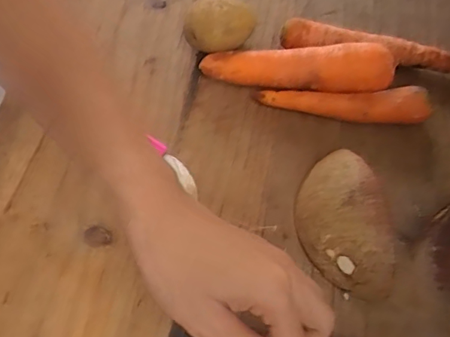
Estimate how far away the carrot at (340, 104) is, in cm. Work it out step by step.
Edges: (259, 102), (430, 102)
Real size ≈ 14.5 cm
Size in the image = 430 - 259 = 171 px
Focal length ≈ 470 px
Distance from the camera = focal length × real size / size in the image = 470 × 14.5 / 171 = 39.9 cm
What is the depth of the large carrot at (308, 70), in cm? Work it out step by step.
Edges: (199, 68), (394, 68)
Real size ≈ 16.9 cm
Size in the image = 394 - 199 = 195 px
Distance from the camera = focal length × real size / size in the image = 470 × 16.9 / 195 = 40.7 cm
